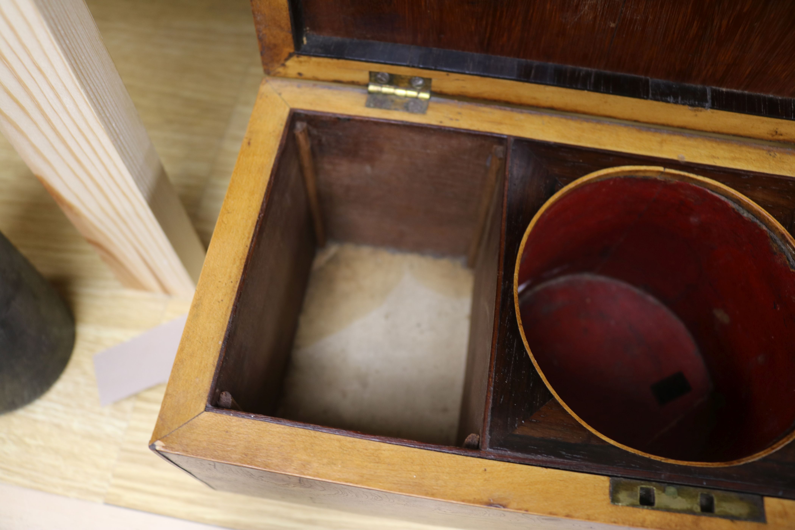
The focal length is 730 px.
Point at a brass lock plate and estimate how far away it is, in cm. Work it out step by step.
Pixel: (686, 500)
Endpoints: (610, 490), (764, 509)
Span in the image = sqrt((764 - 610)^2 + (509 - 490)^2) = 155 px
Actual span ≈ 5.0 cm
Depth = focal length * actual span / span in the image = 730 * 5.0 / 155 = 23.5 cm
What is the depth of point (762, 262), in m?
0.279
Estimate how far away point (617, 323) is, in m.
0.346
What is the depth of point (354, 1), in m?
0.269
